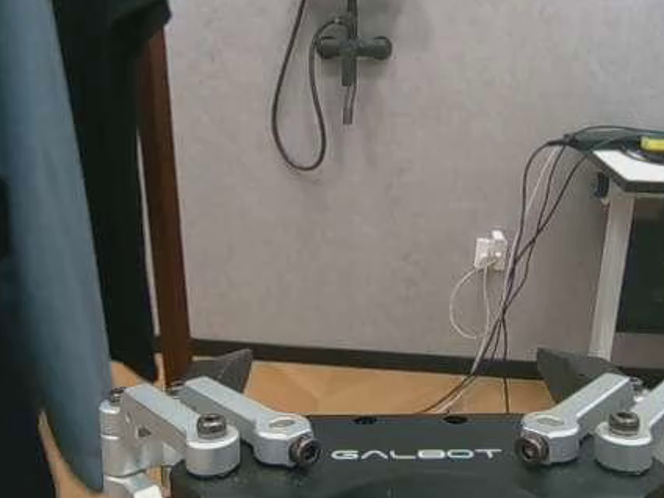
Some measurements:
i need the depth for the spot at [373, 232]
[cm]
170.2 cm
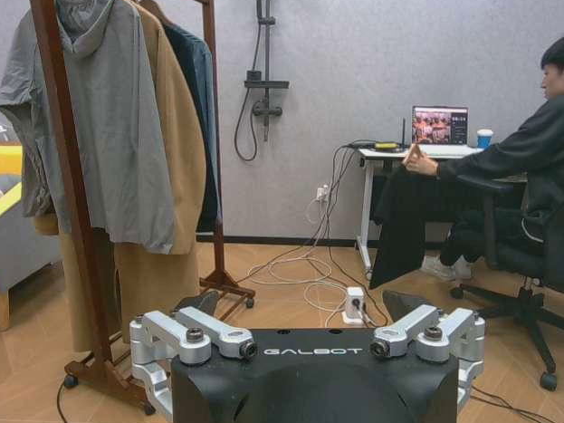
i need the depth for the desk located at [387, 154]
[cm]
189.2 cm
